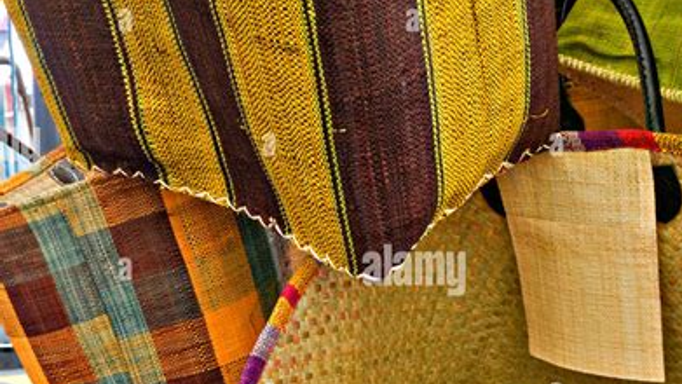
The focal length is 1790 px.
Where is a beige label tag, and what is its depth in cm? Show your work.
Pixel: (588, 260)
Edges: (567, 154), (613, 377)
Size in pixels = sqrt((613 - 567)^2 + (377 - 154)^2) = 228 px
Physical size: about 16.6 cm
Depth = focal length * physical size / size in pixels = 1790 * 16.6 / 228 = 130.3 cm
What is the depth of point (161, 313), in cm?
129.3
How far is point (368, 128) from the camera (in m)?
1.062
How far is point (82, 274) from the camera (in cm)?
127.5
